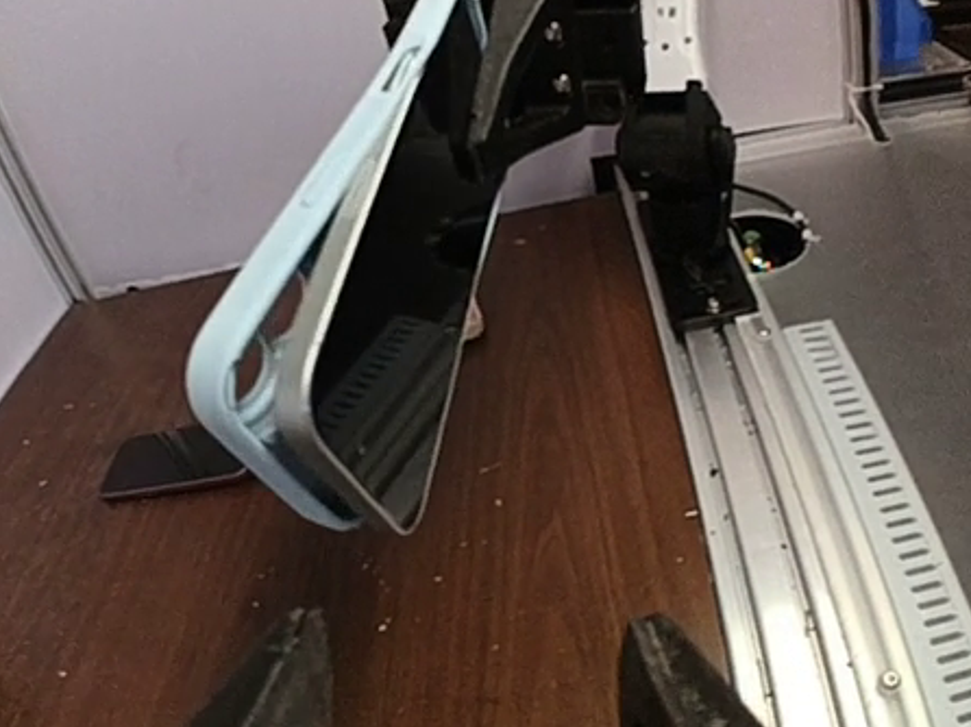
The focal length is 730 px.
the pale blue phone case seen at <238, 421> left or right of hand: Left
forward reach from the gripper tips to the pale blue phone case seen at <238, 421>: 4.6 centimeters
